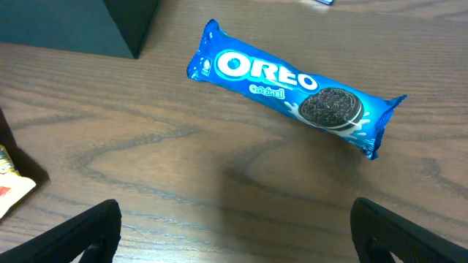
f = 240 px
Operator: Reading this photo right to left, which comes first, the blue Oreo pack at x=337, y=109 or the yellow packet at x=17, y=185?
Robot: the blue Oreo pack
Operator: If a scanner moves across this frame right to left, which of the blue Oreo pack at x=337, y=109 or the yellow packet at x=17, y=185 gets scanned earlier?
Robot: the blue Oreo pack
